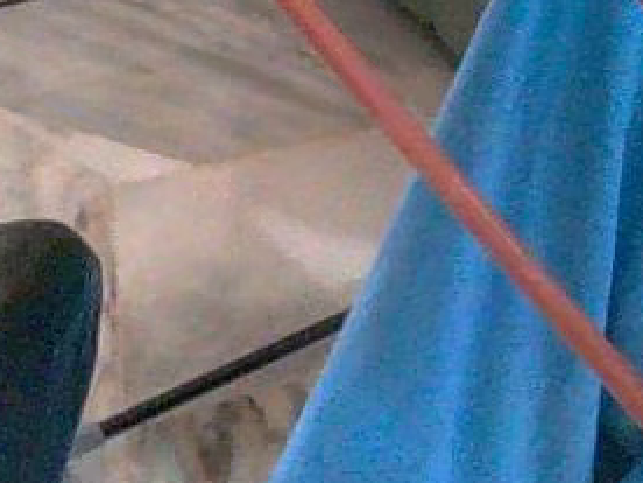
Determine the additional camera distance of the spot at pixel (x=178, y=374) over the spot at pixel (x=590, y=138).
About 53.5 centimetres.

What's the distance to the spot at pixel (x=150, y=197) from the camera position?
About 106.6 centimetres.

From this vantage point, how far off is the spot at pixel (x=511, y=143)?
About 40.6 centimetres.

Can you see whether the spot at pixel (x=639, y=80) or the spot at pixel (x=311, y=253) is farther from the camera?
The spot at pixel (x=311, y=253).

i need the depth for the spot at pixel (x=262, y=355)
About 91.6 centimetres.

